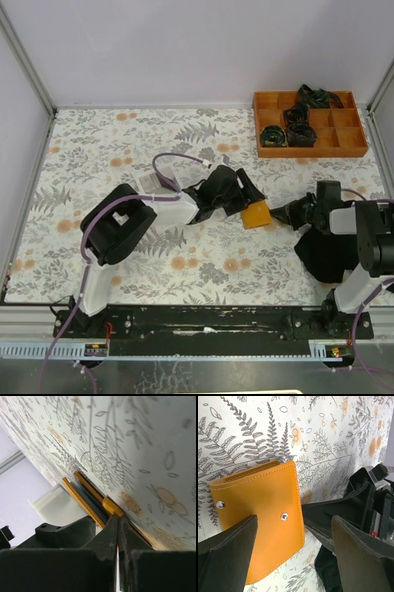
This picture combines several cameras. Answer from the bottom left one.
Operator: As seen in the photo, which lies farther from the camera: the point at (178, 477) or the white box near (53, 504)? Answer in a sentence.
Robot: As for the point at (178, 477) and the white box near (53, 504), the farther away is the white box near (53, 504).
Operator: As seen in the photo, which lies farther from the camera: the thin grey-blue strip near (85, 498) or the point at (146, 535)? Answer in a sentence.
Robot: As for the thin grey-blue strip near (85, 498) and the point at (146, 535), the farther away is the thin grey-blue strip near (85, 498).
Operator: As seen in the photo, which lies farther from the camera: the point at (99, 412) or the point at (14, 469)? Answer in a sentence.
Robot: As for the point at (99, 412) and the point at (14, 469), the farther away is the point at (14, 469).
